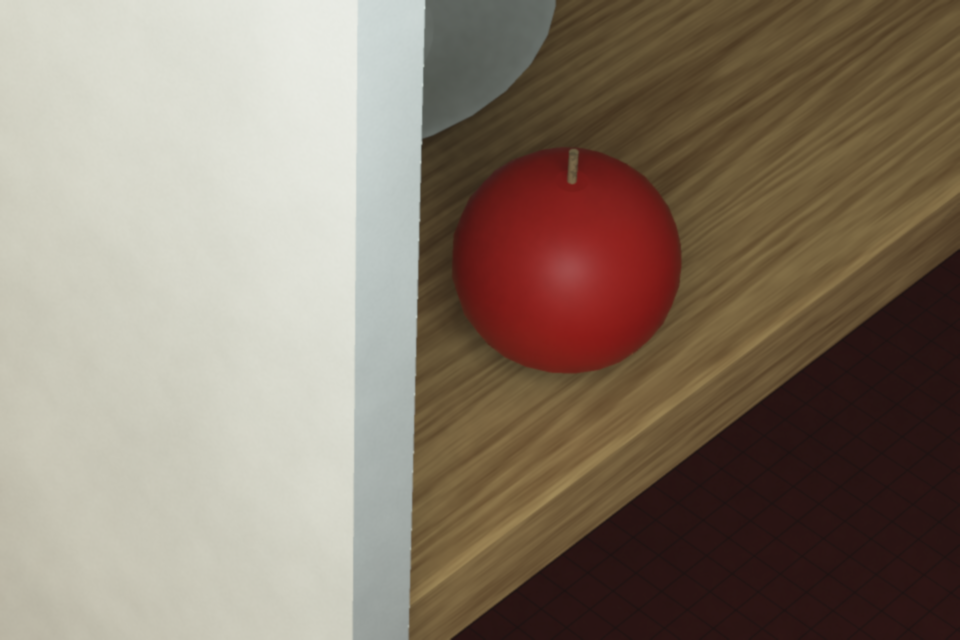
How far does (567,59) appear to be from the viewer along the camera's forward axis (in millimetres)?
999

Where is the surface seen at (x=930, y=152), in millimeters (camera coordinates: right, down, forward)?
(134, -50, 973)

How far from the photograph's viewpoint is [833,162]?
0.97 m

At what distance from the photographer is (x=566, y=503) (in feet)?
2.88

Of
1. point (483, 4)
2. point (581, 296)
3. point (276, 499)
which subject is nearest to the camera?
point (276, 499)

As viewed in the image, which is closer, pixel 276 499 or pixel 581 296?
pixel 276 499

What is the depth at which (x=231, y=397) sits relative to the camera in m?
0.79

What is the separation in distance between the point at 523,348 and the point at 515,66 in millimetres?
121

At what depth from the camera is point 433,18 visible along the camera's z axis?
100.5 centimetres

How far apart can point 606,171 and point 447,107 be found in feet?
0.30

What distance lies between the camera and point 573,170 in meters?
0.87

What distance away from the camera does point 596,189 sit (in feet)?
2.85

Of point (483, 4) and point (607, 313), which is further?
point (483, 4)

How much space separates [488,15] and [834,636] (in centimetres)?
98.9

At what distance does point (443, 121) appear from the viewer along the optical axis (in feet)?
3.10

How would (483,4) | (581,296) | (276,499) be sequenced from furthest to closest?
(483,4)
(581,296)
(276,499)

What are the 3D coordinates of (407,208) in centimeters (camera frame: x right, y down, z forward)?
(-1.6, -2.5, 72.2)

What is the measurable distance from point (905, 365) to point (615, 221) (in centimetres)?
124.7

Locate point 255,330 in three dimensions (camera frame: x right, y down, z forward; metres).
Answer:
(-0.052, 0.002, 0.763)

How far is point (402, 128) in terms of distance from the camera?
704 millimetres

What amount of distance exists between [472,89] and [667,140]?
6.1cm

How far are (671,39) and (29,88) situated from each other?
0.927 ft

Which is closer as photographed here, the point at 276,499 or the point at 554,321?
the point at 276,499
